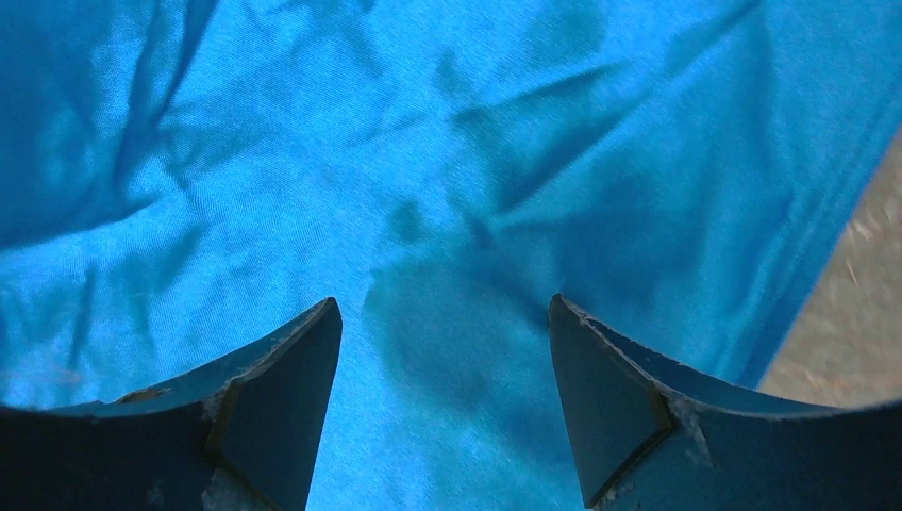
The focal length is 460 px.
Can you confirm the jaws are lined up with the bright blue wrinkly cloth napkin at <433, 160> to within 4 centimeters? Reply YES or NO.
YES

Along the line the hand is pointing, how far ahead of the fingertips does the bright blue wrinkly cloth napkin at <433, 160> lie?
Estimated 0.043 meters.

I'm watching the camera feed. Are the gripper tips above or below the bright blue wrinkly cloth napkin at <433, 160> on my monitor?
In the photo, the gripper tips are below the bright blue wrinkly cloth napkin at <433, 160>.

